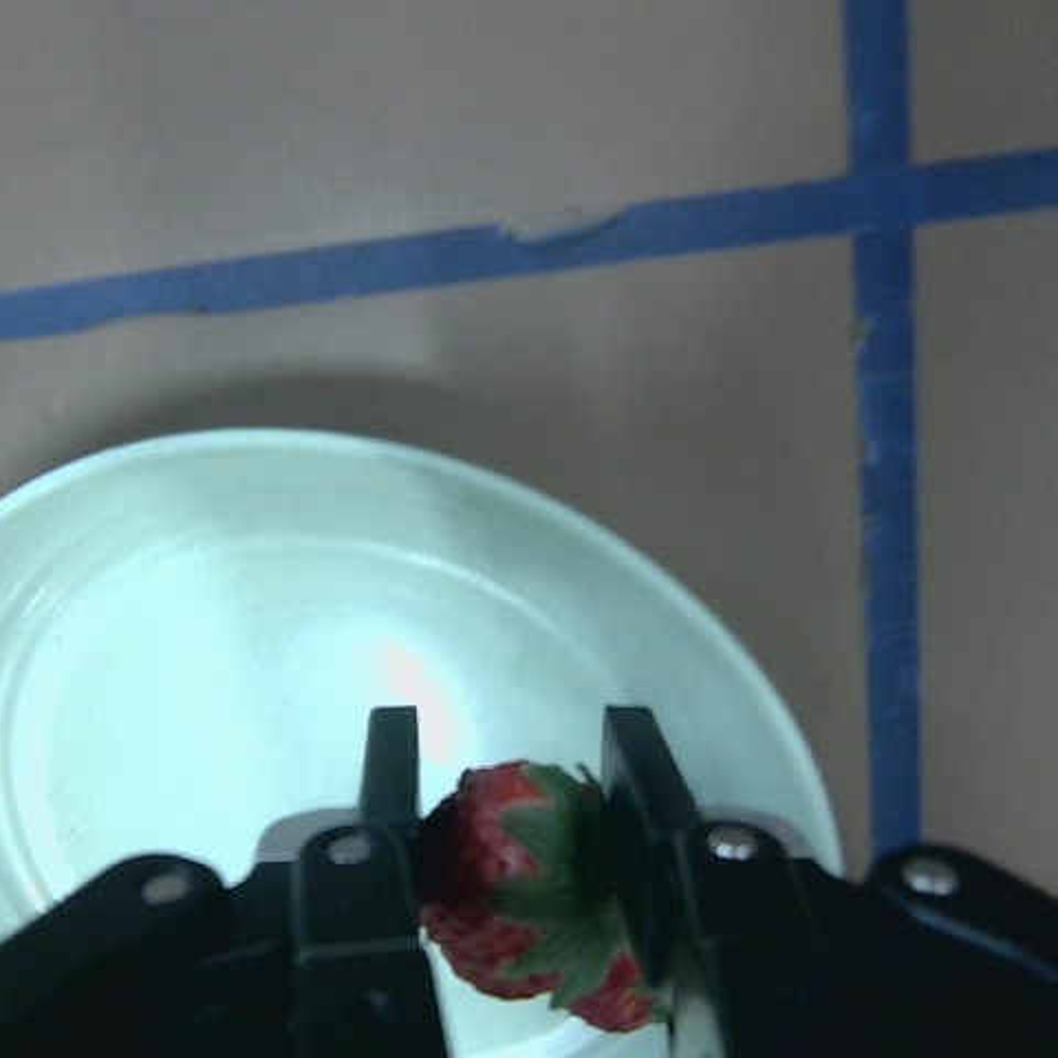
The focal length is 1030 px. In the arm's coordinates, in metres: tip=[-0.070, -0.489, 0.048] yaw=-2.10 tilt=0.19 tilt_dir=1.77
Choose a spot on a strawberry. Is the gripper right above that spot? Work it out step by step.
Strawberry: pixel (519, 904)
Where the gripper would land: (514, 775)
Gap right in the image ≈ 0.003 m
Gap up in the image ≈ -0.004 m
Image right, in the arm's axes = (cos(yaw), sin(yaw)) = (cos(-2.10), sin(-2.10)) = (-0.505, -0.863)
Image up, in the arm's axes = (-sin(yaw), cos(yaw)) = (0.863, -0.505)
Move = gap right × image right + gap up × image up = 0.003 × (-0.505, -0.863) + (-0.004) × (0.863, -0.505) = (-0.005, -0.001) m
Goal = tip + move = (-0.070, -0.489) + (-0.005, -0.001) = (-0.075, -0.490) m
Length of the move = √((-0.005)² + (-0.001)²) = 0.005 m
Lined up (within 0.02 m)? 0.005 < 0.02, so yes
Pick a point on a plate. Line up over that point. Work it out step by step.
Plate: pixel (142, 660)
Where the gripper would land: (514, 775)
Gap right in the image ≈ -0.081 m
Gap up in the image ≈ -0.007 m, after correcting for the viewing angle (in raw pixels, the point is above the landing spot)
Image right, in the arm's axes = (cos(yaw), sin(yaw)) = (cos(-2.10), sin(-2.10)) = (-0.505, -0.863)
Image up, in the arm's axes = (-sin(yaw), cos(yaw)) = (0.863, -0.505)
Move = gap right × image right + gap up × image up = -0.081 × (-0.505, -0.863) + (-0.007) × (0.863, -0.505) = (0.035, 0.073) m
Goal = tip + move = (-0.070, -0.489) + (0.035, 0.073) = (-0.035, -0.416) m
Length of the move = √(0.035² + 0.073²) = 0.081 m
Already lined up (within 0.02 m)? 0.081 ≥ 0.02, so no
